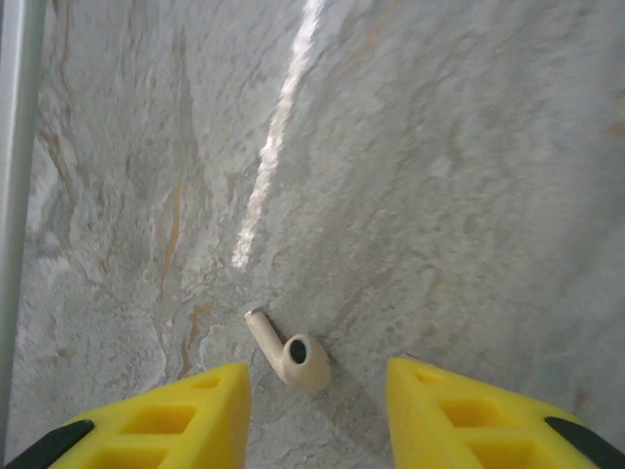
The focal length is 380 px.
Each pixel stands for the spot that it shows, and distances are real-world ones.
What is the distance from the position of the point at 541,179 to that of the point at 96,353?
16.4 centimetres

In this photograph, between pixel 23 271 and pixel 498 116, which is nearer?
pixel 498 116

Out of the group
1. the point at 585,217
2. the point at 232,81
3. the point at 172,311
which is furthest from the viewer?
the point at 172,311

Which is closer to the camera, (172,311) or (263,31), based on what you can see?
(263,31)

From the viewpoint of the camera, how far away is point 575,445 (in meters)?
0.06

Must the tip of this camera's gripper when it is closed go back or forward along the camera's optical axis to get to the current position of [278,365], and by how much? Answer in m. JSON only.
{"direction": "forward", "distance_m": 0.023}

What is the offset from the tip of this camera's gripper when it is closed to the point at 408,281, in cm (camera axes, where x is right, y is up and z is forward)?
(2.5, 2.2, 1.2)

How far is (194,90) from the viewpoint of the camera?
11.5 cm

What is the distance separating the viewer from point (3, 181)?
0.485 feet

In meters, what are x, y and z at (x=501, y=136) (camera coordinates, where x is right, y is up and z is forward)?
(0.046, 0.024, 0.092)

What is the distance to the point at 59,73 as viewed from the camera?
129 mm

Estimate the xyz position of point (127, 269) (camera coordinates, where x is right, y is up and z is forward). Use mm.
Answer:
(-67, -12, 136)

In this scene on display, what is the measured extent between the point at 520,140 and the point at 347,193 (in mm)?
45

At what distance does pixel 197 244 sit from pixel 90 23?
79 millimetres

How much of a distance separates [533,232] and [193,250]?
0.10m

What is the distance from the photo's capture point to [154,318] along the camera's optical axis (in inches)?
5.37

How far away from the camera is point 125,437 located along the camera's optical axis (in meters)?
0.06

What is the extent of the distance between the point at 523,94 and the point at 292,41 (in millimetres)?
60

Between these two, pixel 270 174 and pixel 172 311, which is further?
pixel 172 311

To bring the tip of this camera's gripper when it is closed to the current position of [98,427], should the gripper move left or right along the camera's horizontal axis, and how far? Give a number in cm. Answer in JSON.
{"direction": "left", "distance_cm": 3.7}

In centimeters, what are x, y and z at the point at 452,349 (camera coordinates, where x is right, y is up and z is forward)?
(3.9, -3.2, 10.5)

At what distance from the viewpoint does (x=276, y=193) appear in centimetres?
11.3

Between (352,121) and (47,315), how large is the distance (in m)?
0.14

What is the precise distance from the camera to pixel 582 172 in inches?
3.47

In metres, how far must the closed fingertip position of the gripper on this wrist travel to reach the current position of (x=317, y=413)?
0.04

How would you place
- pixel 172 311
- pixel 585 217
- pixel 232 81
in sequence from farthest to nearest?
1. pixel 172 311
2. pixel 232 81
3. pixel 585 217

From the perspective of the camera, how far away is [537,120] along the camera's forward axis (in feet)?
0.29
